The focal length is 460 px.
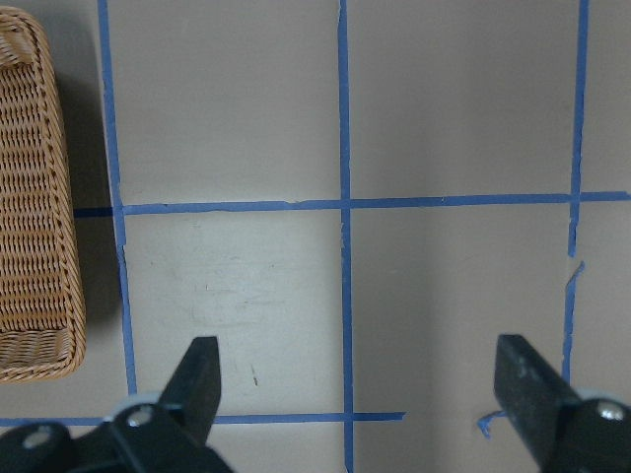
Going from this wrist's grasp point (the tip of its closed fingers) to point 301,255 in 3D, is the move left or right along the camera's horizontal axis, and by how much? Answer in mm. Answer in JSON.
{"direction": "left", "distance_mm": 35}

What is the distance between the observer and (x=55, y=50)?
18.16 inches

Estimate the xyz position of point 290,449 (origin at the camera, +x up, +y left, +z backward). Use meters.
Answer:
(-0.241, 0.037, -0.515)

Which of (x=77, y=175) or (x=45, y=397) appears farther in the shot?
(x=45, y=397)

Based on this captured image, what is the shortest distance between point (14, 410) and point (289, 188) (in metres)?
0.395

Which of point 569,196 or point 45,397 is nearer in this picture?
point 569,196

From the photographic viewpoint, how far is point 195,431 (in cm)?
11.5

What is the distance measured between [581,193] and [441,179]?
0.147 meters

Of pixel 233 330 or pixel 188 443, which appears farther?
pixel 233 330

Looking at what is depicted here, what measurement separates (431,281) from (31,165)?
42.8 cm

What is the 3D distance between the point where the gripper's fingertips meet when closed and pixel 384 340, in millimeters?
352

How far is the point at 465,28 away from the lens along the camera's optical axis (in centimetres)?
45.7

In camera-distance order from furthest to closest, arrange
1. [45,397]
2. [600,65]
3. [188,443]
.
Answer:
[45,397], [600,65], [188,443]

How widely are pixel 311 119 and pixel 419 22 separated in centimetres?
14.4

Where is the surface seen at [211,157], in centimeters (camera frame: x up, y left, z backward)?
(8.0, 11.5, -47.5)

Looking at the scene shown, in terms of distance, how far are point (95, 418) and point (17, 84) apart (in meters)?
0.362

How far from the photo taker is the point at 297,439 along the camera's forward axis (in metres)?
0.514

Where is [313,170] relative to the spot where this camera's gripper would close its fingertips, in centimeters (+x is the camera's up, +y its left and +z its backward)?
(10.5, 2.2, -31.7)

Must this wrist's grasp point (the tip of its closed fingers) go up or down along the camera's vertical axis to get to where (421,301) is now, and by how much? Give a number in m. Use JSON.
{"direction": "down", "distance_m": 0.032}

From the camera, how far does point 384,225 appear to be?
483mm

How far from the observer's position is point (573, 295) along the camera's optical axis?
49.2cm

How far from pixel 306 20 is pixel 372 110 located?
110 mm

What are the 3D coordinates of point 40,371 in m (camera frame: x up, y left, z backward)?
(-0.131, 0.272, -0.443)

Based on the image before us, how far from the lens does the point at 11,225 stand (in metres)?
0.470

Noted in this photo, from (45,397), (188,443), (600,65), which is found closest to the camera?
(188,443)

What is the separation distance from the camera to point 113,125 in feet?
1.545

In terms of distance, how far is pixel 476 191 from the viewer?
0.478 meters
